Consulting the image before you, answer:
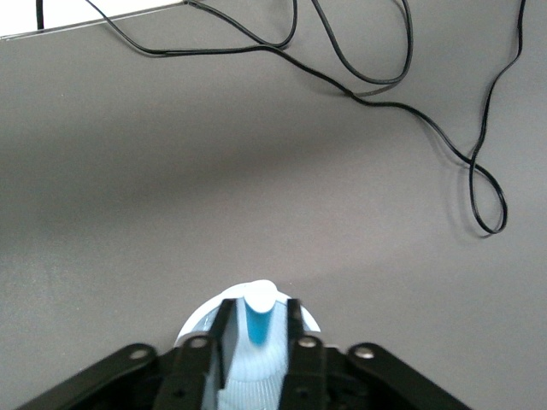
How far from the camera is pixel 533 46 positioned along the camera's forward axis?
0.369m

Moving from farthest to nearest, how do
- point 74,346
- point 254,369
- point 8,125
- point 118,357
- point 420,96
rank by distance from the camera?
point 420,96, point 8,125, point 74,346, point 254,369, point 118,357

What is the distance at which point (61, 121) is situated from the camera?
293mm

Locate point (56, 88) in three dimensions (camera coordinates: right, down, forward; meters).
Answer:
(-0.199, -0.107, 0.298)

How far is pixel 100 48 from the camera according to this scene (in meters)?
0.310

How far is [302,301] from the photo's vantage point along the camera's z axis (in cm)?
28.8

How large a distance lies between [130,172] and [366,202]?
0.709 feet

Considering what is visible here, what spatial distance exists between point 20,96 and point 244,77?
7.94 inches

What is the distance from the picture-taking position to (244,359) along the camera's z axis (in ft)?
0.608

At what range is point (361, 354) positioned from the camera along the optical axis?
4.29 inches

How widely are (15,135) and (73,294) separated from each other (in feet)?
0.489

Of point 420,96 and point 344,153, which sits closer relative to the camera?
point 344,153

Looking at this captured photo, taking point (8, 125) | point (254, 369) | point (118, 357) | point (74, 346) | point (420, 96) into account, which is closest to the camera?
point (118, 357)

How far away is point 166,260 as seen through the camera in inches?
11.07

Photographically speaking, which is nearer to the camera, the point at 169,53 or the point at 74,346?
the point at 74,346

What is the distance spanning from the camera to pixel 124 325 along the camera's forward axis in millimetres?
268

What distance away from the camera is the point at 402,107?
334 mm

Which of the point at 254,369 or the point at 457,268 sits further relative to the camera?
the point at 457,268

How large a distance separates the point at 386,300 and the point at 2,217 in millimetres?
336

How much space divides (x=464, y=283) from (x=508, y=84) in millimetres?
222

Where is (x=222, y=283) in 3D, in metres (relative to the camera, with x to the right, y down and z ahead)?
(-0.045, 0.066, 0.283)

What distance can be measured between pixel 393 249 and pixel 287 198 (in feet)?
0.358

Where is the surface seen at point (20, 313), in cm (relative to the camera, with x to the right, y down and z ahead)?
(-20.4, 8.5, 26.1)
